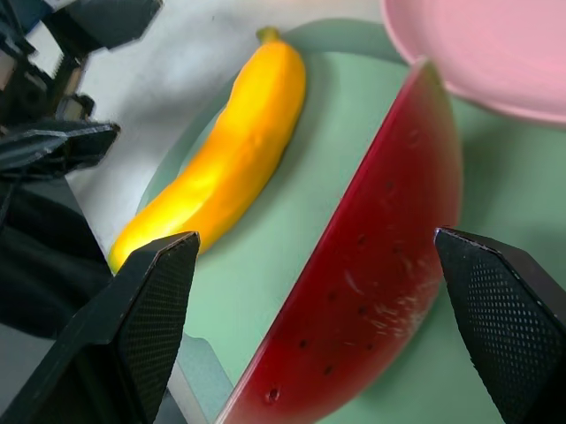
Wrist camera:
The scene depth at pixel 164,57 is 31 centimetres.
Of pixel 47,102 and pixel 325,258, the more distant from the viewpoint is pixel 47,102.
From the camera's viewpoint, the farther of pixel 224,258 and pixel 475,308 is pixel 224,258.
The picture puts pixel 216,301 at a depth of 19 centimetres.
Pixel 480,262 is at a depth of 8 centimetres.
